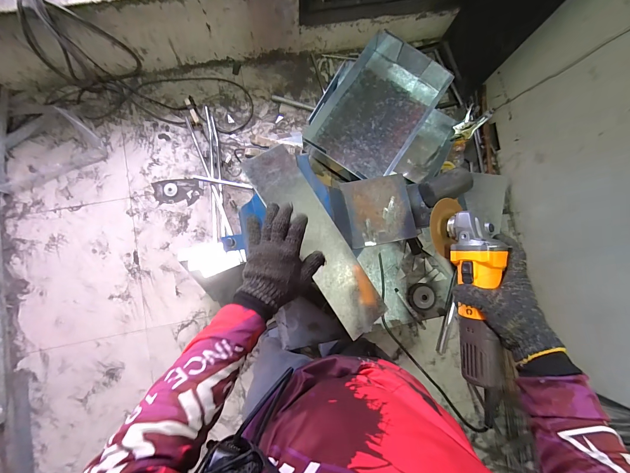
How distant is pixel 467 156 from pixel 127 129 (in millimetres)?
1651

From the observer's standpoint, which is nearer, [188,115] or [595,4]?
[595,4]

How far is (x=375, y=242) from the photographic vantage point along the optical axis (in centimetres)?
62.5

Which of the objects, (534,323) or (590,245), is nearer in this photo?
(534,323)

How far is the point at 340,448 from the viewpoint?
26.3 cm

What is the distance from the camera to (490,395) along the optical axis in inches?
16.58

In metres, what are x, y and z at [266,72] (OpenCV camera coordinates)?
(-0.240, -0.813, 1.406)

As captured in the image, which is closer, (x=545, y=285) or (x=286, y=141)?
(x=286, y=141)

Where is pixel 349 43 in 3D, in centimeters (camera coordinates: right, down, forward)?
(16.8, -94.2, 138.1)

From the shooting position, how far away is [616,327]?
106.1 centimetres

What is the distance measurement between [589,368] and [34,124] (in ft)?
8.43

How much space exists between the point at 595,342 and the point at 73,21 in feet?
7.60

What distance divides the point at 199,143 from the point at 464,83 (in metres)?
1.33

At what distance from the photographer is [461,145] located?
1.37m

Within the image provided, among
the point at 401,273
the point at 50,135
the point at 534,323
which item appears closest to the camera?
the point at 534,323

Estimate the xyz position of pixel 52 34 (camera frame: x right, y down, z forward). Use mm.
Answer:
(-952, -730, 1025)

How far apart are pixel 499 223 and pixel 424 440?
1367 millimetres

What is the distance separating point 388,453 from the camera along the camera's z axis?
257 mm

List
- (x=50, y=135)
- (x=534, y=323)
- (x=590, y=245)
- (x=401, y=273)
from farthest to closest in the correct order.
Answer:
1. (x=50, y=135)
2. (x=590, y=245)
3. (x=401, y=273)
4. (x=534, y=323)

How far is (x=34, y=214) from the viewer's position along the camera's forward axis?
1.25 metres

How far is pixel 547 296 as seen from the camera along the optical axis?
134.3 cm

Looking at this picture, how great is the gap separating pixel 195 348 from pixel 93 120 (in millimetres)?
1431

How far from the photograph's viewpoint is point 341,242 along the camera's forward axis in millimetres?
550
